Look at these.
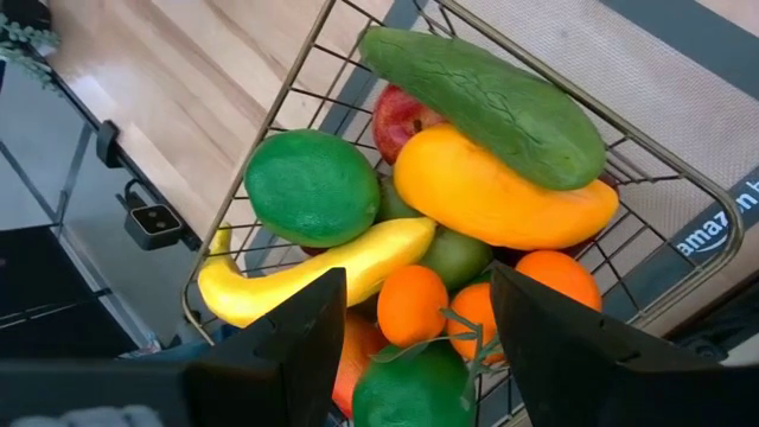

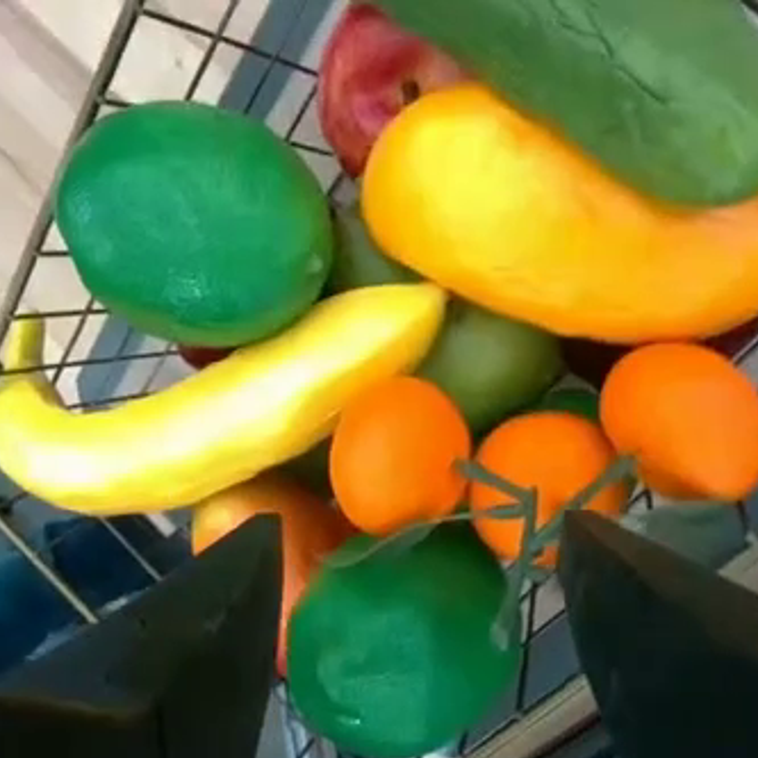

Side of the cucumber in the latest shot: right.
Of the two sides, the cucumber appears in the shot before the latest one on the right.
